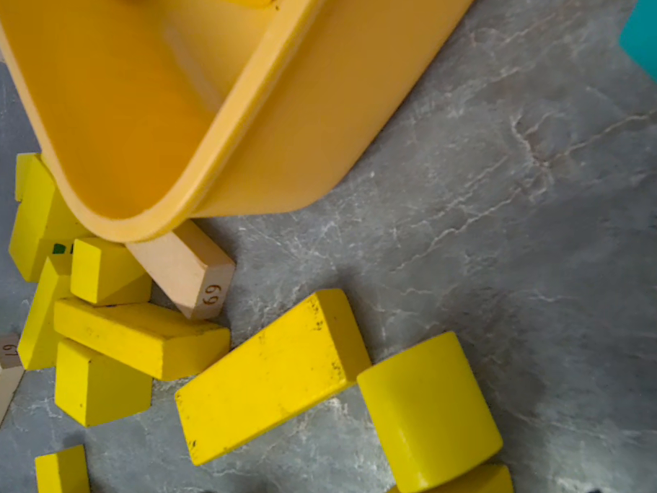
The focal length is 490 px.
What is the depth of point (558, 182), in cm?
12.8
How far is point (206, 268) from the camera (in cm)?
19.0
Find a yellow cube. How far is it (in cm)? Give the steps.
Pixel: (435, 426)
Edges: (379, 436), (481, 391)
Span in the image = √((481 − 379)² + (436 − 391)²) = 111 px
Real span ≈ 2.8 cm
Depth = focal length × real span / span in the image = 490 × 2.8 / 111 = 12.4 cm
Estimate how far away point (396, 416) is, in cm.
12.3
